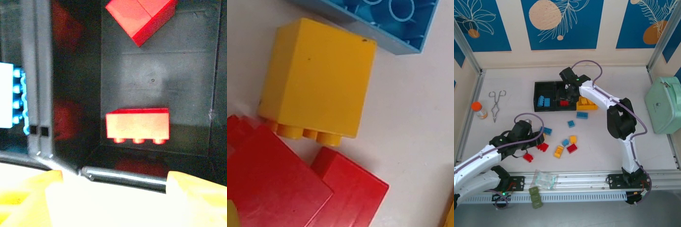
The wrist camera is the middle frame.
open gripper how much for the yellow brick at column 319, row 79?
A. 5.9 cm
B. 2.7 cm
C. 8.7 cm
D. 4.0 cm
D
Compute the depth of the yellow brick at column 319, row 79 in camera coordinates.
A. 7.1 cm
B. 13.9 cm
B
